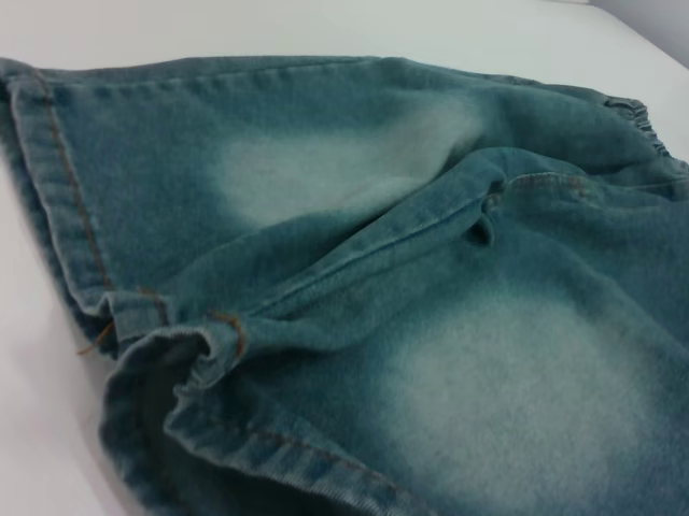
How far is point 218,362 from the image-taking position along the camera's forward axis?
207 mm

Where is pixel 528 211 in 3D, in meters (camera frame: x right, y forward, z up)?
(0.116, 0.400, 0.031)

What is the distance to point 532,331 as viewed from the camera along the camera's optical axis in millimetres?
330

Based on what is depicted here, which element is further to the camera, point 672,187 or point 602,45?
point 602,45

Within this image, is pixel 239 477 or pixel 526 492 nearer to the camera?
pixel 239 477

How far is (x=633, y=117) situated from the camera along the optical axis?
54.1cm

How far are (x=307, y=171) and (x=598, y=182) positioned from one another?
214 mm

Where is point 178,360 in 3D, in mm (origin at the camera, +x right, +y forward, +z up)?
(-52, 214, -32)

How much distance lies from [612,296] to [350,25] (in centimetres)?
29.3

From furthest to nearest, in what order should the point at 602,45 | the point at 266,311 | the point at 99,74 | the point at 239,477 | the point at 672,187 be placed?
the point at 602,45
the point at 672,187
the point at 99,74
the point at 266,311
the point at 239,477

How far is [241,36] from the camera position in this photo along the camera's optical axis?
1.444 feet

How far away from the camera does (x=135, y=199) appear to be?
28.9 centimetres

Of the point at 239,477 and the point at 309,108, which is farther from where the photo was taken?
the point at 309,108

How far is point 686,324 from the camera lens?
0.382m

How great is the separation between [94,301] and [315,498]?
104 mm

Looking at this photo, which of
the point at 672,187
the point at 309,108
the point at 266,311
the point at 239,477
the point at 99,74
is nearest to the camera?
the point at 239,477

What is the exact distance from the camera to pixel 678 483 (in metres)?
0.296

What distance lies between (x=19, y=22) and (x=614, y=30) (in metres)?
0.721

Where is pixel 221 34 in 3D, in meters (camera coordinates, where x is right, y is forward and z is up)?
(-0.075, 0.429, 0.148)

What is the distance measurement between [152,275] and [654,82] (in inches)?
26.30

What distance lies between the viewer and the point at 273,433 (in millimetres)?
233

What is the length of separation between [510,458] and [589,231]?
187 mm

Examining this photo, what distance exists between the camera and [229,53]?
0.417m
